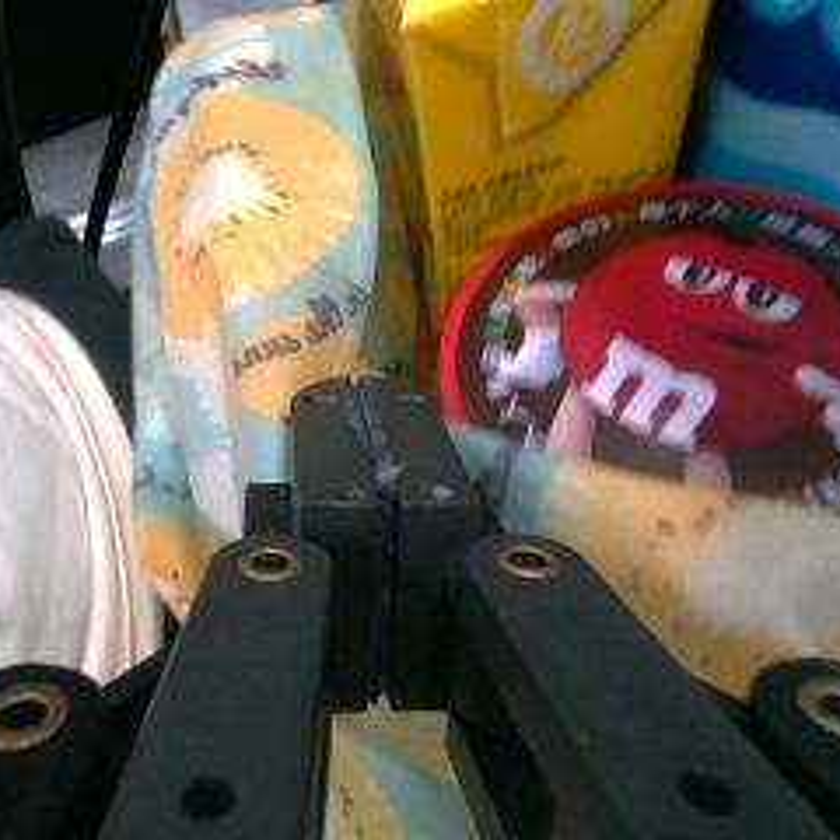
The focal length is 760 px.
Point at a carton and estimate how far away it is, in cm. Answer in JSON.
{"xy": [544, 82], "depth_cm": 10.2}
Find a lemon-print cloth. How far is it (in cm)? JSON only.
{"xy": [246, 239], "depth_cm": 12.5}
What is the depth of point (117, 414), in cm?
23.4
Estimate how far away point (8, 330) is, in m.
0.249
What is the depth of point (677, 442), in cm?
8.7
